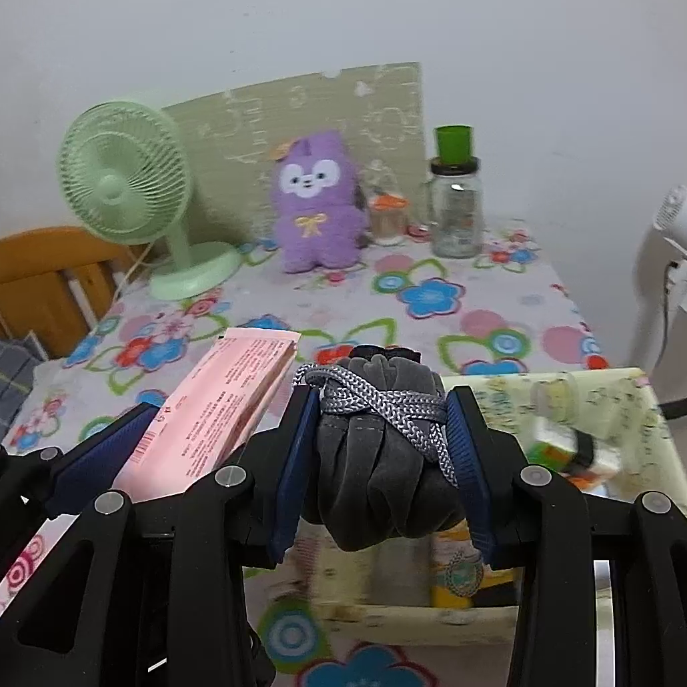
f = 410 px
[request] To drop the pink pack out of the shot soonest, which way should the camera pan, left or right?
[reply] right
[request] If the pink pack were pushed sideways toward the image's middle, would it go right or left?
[reply] right
[request] When painting this scene from back to front, would the pink pack be painted after the purple plush?
[reply] yes
